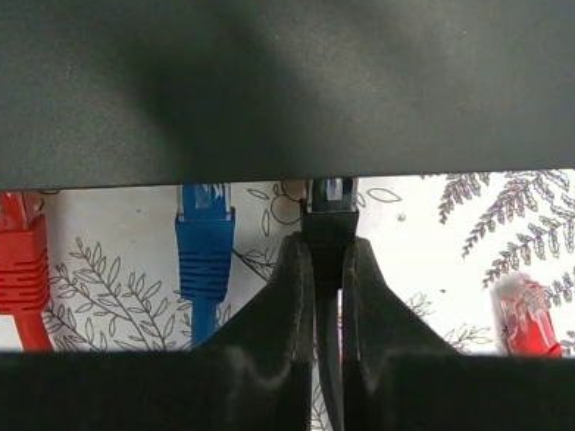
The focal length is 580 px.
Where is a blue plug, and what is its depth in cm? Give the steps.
Location: (206, 228)
Opposite edges: (178, 265), (230, 265)
Span in the image = 230 - 178 = 52 px
Physical span: about 1.2 cm
Distance = focal length * physical span / span in the image = 580 * 1.2 / 52 = 13.4 cm
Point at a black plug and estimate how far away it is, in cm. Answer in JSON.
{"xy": [333, 203], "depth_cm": 13.5}
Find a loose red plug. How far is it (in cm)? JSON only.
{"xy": [524, 319], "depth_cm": 16.0}
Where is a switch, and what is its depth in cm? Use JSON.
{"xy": [250, 11], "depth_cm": 10.5}
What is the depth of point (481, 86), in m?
0.117
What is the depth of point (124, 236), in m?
0.144
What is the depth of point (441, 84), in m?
0.116
